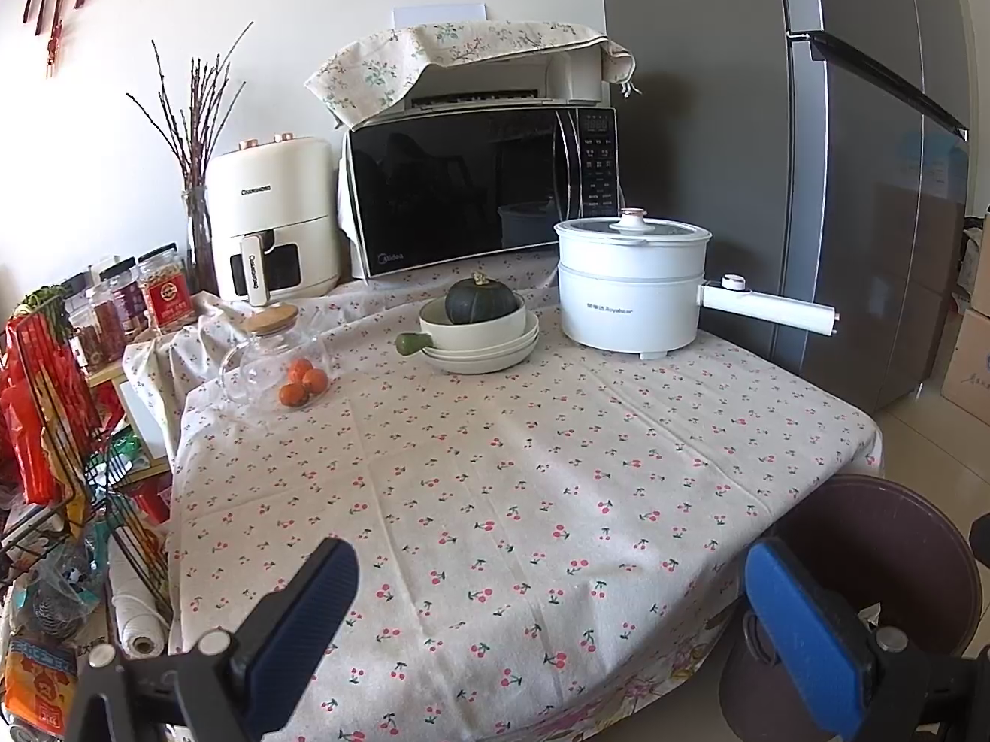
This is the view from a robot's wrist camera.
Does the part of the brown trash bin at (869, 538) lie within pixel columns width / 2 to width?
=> yes
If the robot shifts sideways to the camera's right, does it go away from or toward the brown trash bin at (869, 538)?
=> toward
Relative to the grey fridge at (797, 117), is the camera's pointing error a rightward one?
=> no
